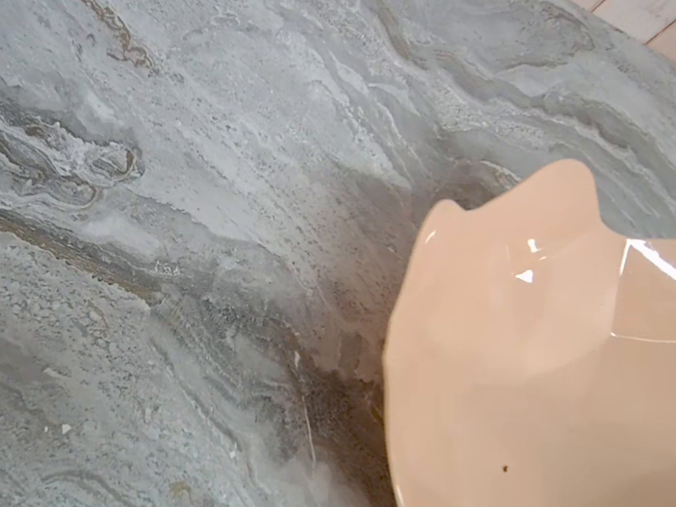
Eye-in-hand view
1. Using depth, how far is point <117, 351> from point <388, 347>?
around 4.3 inches
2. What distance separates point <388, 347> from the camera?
around 9.1 inches
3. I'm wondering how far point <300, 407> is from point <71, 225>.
around 5.1 inches
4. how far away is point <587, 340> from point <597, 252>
around 1.8 inches
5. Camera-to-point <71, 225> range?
around 9.1 inches
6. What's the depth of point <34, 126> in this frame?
around 9.3 inches
